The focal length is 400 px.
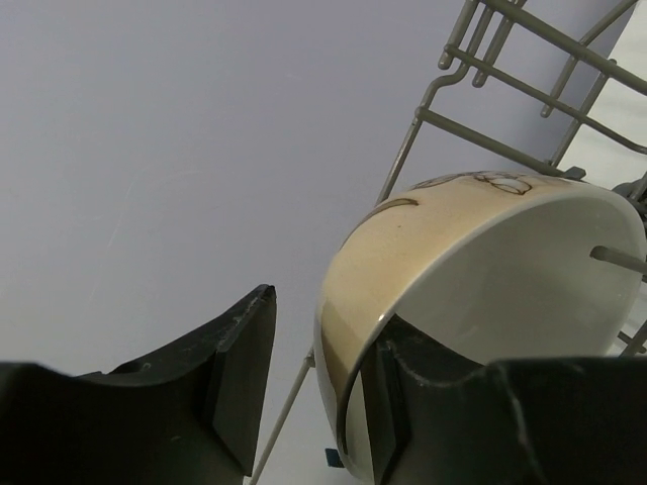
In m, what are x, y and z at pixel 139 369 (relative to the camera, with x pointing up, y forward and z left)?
(-0.022, 0.071, 0.034)

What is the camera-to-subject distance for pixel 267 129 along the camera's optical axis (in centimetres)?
29.6

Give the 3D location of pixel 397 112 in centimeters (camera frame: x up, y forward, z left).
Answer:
(10.5, 30.5, -5.5)

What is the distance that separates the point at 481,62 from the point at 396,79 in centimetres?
12.6

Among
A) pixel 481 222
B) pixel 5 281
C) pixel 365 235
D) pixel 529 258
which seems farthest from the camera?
pixel 5 281

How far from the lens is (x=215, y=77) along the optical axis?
0.279 meters

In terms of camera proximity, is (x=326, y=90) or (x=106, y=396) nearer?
(x=106, y=396)

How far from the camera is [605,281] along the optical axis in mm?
157

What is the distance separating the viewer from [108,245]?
313mm

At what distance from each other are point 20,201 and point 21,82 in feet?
0.284

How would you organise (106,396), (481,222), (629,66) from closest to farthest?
(106,396) → (481,222) → (629,66)

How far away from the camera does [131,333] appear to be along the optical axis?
348 millimetres

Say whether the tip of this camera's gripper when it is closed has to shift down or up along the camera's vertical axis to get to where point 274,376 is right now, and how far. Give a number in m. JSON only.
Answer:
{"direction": "down", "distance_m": 0.111}

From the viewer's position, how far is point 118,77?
0.272m

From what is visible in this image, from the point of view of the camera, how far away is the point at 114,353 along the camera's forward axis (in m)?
0.356

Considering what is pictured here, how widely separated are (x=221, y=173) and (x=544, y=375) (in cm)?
29.5

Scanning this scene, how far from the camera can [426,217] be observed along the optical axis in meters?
0.111

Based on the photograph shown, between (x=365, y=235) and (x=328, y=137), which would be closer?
(x=365, y=235)

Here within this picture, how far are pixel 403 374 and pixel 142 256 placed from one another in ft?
0.988

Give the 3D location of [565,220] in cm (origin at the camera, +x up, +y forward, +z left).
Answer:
(1.0, 14.3, -8.7)

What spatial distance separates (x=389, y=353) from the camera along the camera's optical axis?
83 millimetres

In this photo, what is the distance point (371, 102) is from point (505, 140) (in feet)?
0.391

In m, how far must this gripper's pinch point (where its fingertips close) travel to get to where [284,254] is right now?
0.190

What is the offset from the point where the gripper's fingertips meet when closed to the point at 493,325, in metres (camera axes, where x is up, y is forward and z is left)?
(-0.018, 0.025, -0.080)

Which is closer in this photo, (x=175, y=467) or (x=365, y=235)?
(x=175, y=467)

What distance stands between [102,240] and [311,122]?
18.9 cm

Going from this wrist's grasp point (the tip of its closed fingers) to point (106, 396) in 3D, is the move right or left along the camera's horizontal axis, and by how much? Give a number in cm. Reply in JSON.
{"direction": "left", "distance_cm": 1.9}
